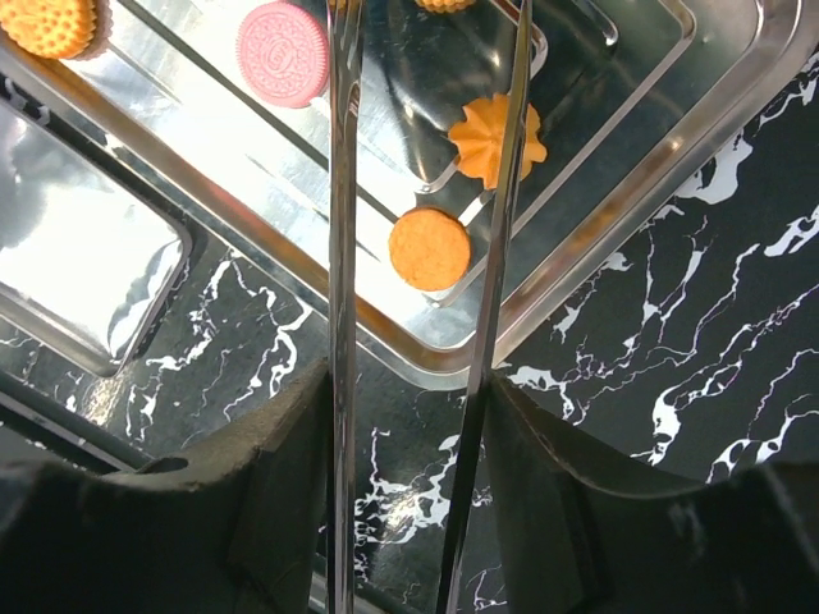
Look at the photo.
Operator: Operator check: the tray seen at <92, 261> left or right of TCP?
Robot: Left.
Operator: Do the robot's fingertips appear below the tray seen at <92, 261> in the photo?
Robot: Yes.
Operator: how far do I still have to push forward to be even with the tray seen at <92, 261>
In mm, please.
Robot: 128 mm.
